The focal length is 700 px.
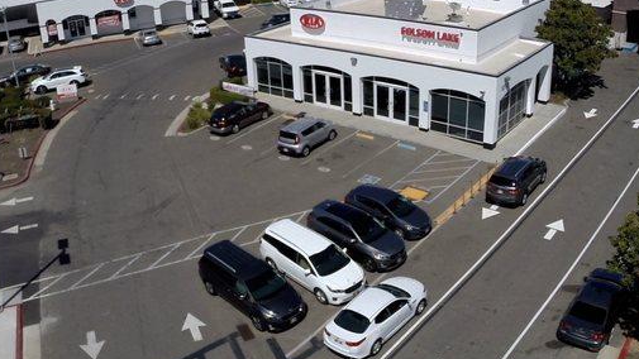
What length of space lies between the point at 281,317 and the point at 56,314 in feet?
30.0

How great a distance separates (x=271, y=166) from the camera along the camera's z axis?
129 ft

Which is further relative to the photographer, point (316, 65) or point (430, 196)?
point (316, 65)

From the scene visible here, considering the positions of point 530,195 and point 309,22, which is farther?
point 309,22

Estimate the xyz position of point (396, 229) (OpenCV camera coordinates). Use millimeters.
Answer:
(3428, 2221, 31358)

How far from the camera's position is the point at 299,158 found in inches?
1574

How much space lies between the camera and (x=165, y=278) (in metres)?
29.3

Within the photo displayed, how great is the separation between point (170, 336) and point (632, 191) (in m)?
23.7

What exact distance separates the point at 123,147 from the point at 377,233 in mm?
20004

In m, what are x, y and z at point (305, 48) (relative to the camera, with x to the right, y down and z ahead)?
(-0.91, -8.52, 45.84)

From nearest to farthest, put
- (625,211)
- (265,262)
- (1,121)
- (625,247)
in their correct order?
1. (625,247)
2. (265,262)
3. (625,211)
4. (1,121)

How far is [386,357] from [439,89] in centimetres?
2064

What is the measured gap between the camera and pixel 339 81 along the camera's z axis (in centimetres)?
4553

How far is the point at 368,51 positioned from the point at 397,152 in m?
7.96

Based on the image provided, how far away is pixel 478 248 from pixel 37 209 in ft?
72.0

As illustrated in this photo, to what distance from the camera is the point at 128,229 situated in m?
33.3

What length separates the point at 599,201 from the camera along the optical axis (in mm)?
34361

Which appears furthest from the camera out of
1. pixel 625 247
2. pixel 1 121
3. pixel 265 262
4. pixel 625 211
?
pixel 1 121

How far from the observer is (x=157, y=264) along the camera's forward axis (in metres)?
30.4

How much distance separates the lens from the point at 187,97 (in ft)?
168

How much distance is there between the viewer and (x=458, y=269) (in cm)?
2918

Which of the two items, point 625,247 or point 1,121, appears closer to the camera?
point 625,247

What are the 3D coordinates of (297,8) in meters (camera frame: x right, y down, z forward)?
(-1.47, -11.73, 48.18)
